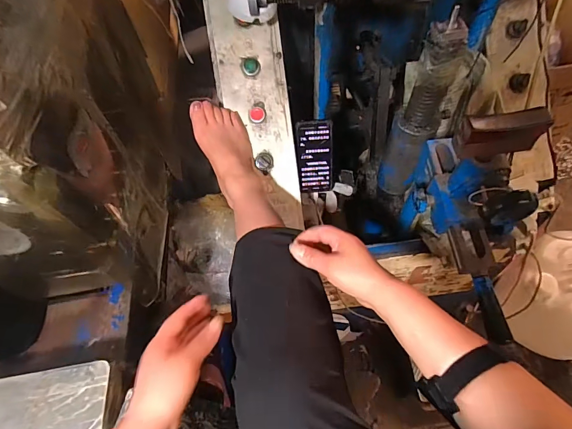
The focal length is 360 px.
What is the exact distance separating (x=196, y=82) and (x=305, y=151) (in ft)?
2.33

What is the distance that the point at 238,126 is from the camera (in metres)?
0.68

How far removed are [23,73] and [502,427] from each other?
0.56 meters

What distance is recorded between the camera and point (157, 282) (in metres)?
0.67

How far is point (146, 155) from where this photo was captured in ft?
2.58

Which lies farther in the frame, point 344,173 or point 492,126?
point 344,173

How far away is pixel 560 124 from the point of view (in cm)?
100.7

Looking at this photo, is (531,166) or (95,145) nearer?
(95,145)

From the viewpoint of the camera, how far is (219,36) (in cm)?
68.4

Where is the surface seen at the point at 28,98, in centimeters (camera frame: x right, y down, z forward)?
(-26.2, -11.9, 37.6)

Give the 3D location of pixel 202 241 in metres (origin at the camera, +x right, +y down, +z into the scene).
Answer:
(-0.255, 0.083, 1.115)

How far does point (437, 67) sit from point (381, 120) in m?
0.30

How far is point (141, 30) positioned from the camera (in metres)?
0.79

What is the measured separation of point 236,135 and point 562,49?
0.99 meters

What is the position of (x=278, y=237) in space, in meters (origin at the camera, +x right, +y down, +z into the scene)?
(-0.010, 0.031, 0.491)

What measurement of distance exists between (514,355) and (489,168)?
1123mm

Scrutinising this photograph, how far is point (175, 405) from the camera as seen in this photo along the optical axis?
347 millimetres

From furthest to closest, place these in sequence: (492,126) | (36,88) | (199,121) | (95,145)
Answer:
(199,121) → (95,145) → (36,88) → (492,126)

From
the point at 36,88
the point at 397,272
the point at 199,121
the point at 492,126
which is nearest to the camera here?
the point at 492,126

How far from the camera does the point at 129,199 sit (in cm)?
72.4

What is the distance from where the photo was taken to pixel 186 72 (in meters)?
1.24

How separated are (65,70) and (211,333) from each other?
1.175 feet

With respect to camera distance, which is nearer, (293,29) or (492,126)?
(492,126)
